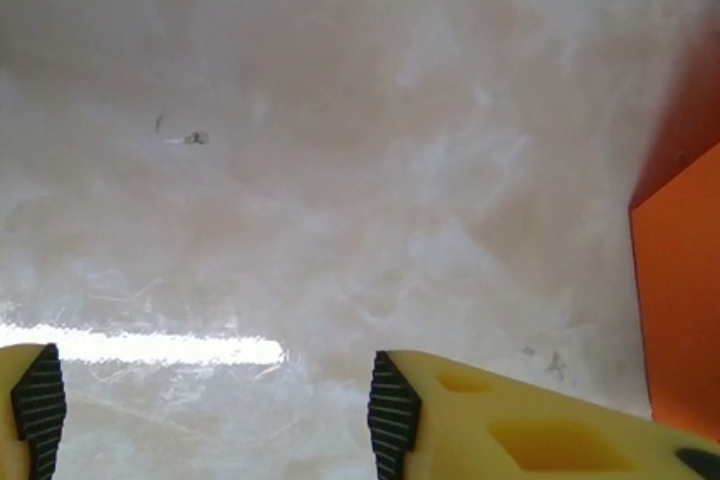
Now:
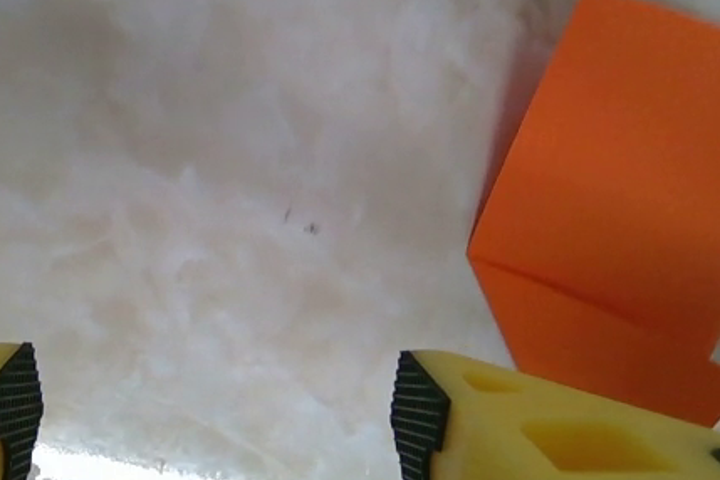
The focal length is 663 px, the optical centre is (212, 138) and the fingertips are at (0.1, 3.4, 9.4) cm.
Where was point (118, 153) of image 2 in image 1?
out of view
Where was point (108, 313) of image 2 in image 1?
out of view
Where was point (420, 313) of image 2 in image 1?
[353, 222]
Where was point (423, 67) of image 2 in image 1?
out of view
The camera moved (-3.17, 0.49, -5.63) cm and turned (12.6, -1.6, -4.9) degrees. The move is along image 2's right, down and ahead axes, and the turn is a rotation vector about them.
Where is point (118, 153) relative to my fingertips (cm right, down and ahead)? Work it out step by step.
Match in image 1: out of view, so can't triangulate
Estimated depth ≈ 18.3 cm
Right of the camera = (x − centre x) × depth / focal length = (118 − 212) × 18.3 / 663 = -2.6 cm
Down from the camera = (y − centre y) × depth / focal length = (153 − 138) × 18.3 / 663 = 0.4 cm
From the fingertips = (right, down, depth) − fingertips = (-2.6, 0.4, 18.3) − (0.1, 3.4, 9.4) = (-2.7, -3.0, 8.9) cm
Is that point where the fingertips would close? no
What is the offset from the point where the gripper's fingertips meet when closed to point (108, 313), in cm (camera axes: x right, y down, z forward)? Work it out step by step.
Match in image 1: out of view, so can't triangulate
Estimated depth ≈ 18.3 cm
Right of the camera = (x − centre x) × depth / focal length = (108 − 212) × 18.3 / 663 = -2.9 cm
Down from the camera = (y − centre y) × depth / focal length = (313 − 138) × 18.3 / 663 = 4.8 cm
From the fingertips = (right, down, depth) − fingertips = (-2.9, 4.8, 18.3) − (0.1, 3.4, 9.4) = (-3.0, 1.4, 8.9) cm
Is that point where the fingertips would close? no
